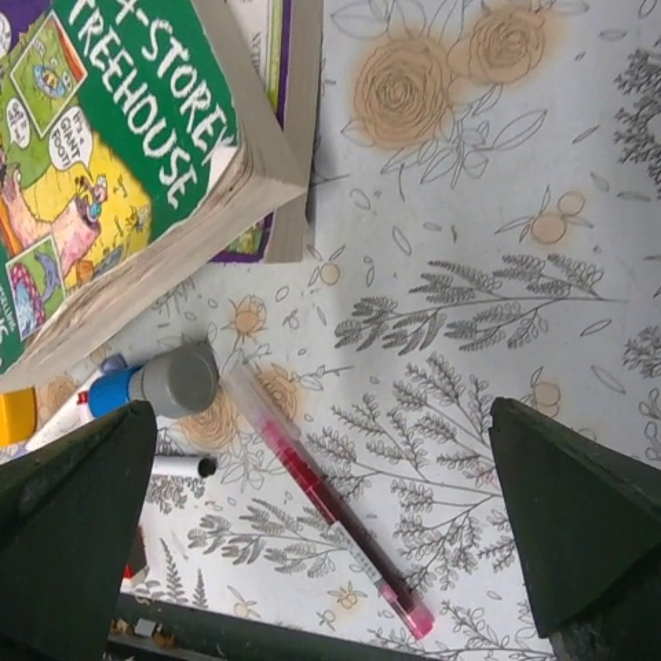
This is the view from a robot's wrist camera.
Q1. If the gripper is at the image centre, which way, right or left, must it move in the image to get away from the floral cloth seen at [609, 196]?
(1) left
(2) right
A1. 1

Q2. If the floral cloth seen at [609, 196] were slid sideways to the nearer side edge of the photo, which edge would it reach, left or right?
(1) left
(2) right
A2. 2

